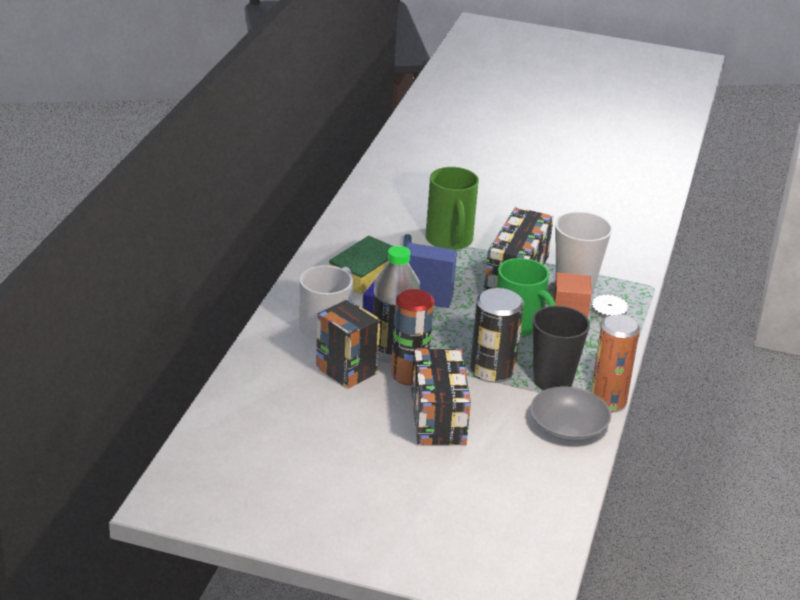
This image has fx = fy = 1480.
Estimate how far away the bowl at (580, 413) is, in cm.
203.0
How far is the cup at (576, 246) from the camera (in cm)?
226.4
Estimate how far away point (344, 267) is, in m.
2.215
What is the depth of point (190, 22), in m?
4.357
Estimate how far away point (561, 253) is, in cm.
228.6
